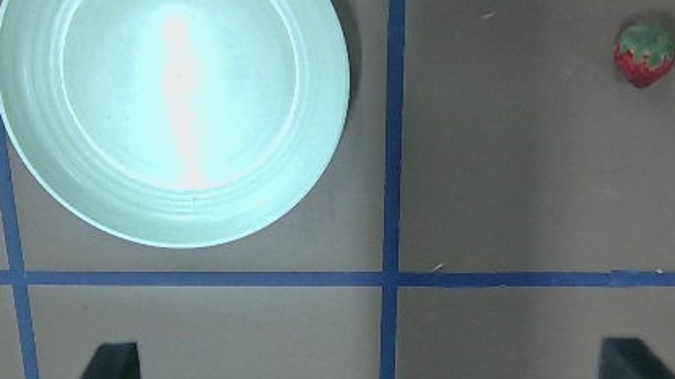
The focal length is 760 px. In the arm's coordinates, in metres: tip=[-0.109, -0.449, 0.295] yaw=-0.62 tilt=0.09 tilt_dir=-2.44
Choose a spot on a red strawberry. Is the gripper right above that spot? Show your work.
Red strawberry: pixel (646, 49)
Going straight down, the gripper lands at: (356, 88)
Offset right in the picture ~ 0.154 m
Offset up in the picture ~ 0.024 m
Picture right, in the arm's axes = (cos(yaw), sin(yaw)) = (cos(-0.62), sin(-0.62)) = (0.814, -0.581)
Picture up, in the arm's axes = (-sin(yaw), cos(yaw)) = (0.581, 0.814)
Move = offset right * picture right + offset up * picture up = 0.154 * (0.814, -0.581) + 0.024 * (0.581, 0.814) = (0.139, -0.070) m
New position = tip + move = (-0.109, -0.449) + (0.139, -0.070) = (0.030, -0.519) m
Distance to move = sqrt(0.139**2 + (-0.070)**2) = 0.156 m
Lined up (within 0.02 m)? 0.156 >= 0.02, so no
